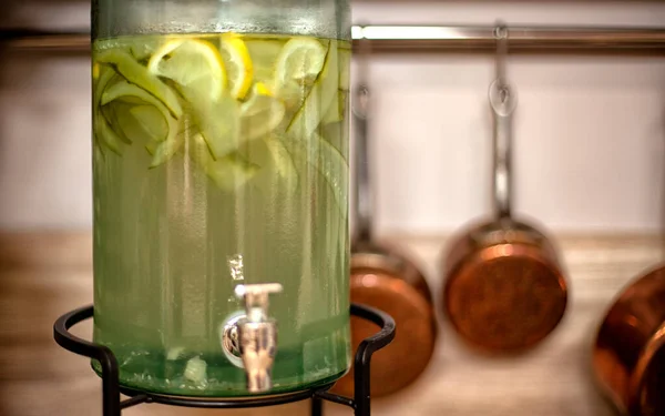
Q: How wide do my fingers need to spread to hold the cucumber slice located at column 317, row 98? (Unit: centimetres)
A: about 2.3 centimetres
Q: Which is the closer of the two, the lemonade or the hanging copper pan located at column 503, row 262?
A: the lemonade
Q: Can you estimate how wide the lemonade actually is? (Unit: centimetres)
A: about 18.7 centimetres
